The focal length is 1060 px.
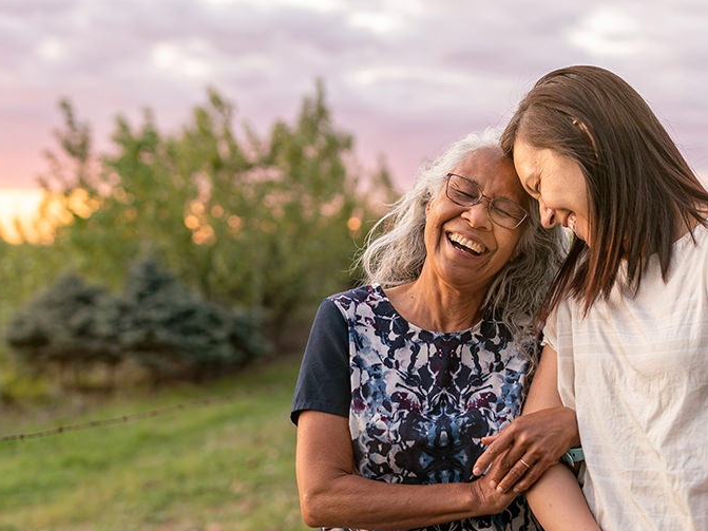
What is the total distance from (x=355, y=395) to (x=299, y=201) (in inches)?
691

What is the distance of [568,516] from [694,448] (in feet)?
1.16

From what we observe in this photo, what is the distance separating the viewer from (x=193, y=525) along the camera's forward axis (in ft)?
27.7

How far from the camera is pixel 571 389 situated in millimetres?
2197

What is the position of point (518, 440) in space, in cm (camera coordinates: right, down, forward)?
(35, 37, 223)

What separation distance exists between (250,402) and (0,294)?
14.4 feet

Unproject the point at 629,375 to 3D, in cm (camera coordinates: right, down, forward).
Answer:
(52, 21, 197)

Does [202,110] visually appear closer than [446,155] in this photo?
No

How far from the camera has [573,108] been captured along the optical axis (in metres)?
2.03

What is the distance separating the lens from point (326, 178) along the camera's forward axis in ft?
66.9

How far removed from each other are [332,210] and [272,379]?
4285 millimetres

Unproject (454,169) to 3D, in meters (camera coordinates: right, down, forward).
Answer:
(0.24, -0.23, 2.51)

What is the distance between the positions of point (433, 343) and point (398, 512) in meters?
0.42

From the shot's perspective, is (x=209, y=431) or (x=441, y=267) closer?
(x=441, y=267)

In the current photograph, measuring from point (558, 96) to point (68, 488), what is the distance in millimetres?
9075

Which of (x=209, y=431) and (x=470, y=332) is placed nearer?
(x=470, y=332)

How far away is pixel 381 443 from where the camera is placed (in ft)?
8.09

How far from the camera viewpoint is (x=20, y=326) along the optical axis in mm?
15139

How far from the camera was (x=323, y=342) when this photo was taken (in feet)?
8.28

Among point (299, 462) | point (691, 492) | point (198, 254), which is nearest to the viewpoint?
point (691, 492)

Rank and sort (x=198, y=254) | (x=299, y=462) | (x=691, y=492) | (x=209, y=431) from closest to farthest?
1. (x=691, y=492)
2. (x=299, y=462)
3. (x=209, y=431)
4. (x=198, y=254)

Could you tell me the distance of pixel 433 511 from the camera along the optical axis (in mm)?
2365

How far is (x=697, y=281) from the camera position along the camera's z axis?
1855mm
